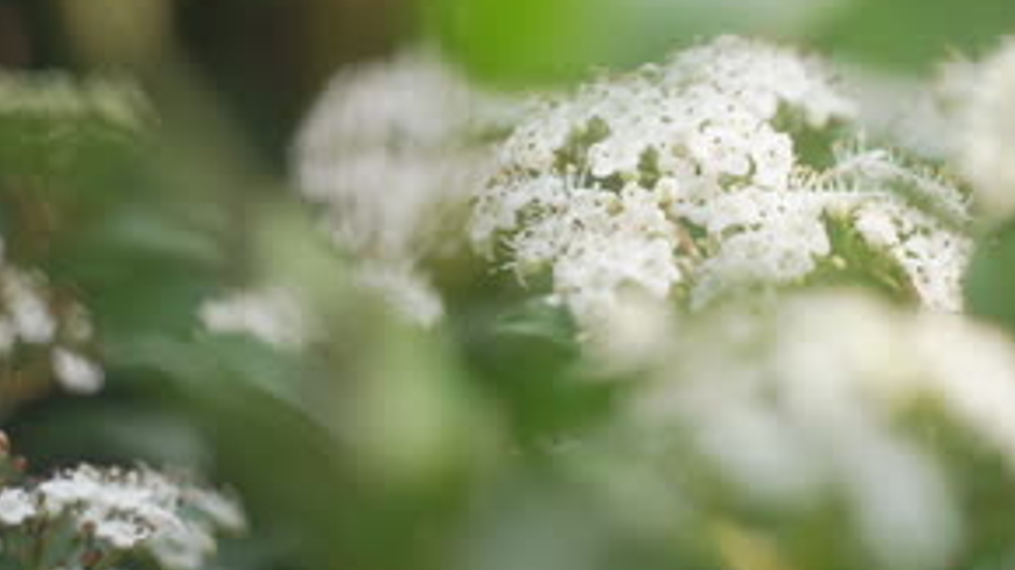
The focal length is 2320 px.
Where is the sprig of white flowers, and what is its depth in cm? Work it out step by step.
Pixel: (701, 187)
Endpoints: (481, 183), (950, 190)
Span in pixels = √((950 - 481)² + (190 - 183)²) = 469 px
Physical span ≈ 8.0 cm
Distance from the camera = focal length · physical span / span in pixels = 2320 · 8.0 / 469 = 39.6 cm
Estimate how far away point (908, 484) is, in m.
0.332
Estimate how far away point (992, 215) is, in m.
0.404
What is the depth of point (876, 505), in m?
0.328
